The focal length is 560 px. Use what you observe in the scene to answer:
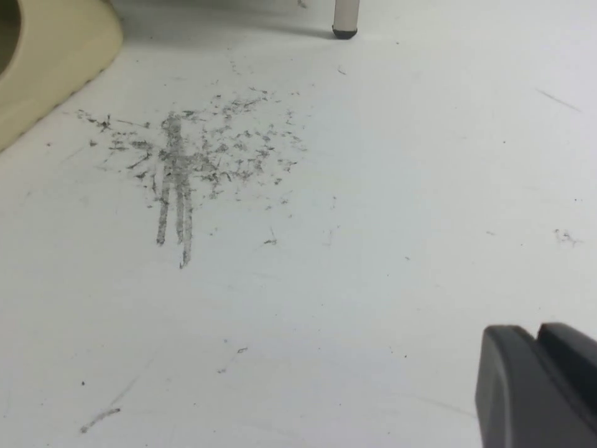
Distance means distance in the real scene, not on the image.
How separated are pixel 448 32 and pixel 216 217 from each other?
311 mm

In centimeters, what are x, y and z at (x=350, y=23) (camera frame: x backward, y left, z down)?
(-48.6, -4.4, -17.2)

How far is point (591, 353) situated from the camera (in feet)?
0.338

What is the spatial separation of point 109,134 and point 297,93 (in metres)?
0.139

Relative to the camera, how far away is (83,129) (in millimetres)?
383

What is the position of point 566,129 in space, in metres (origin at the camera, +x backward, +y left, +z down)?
(-0.390, -0.183, -0.064)

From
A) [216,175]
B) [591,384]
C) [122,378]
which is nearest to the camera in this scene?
[591,384]

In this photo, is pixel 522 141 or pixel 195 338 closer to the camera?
pixel 195 338

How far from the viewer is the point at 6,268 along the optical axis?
0.288m

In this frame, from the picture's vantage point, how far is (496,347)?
10.8 centimetres

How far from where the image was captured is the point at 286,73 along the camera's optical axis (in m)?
0.448

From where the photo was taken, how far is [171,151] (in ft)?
1.198

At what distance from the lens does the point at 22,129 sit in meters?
0.369

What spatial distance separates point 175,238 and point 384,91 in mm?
209

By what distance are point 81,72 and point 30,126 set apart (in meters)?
0.062

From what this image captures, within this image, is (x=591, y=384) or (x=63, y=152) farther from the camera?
(x=63, y=152)

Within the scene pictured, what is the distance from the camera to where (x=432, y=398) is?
0.776ft

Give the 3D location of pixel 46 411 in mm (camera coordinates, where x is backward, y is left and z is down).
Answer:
(-230, 103, 77)

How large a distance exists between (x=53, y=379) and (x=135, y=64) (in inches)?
11.37

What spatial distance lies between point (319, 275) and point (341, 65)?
0.762 feet

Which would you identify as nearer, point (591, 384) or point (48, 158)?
point (591, 384)

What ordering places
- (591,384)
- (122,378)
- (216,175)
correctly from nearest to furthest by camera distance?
(591,384)
(122,378)
(216,175)

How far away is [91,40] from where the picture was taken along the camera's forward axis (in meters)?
0.419
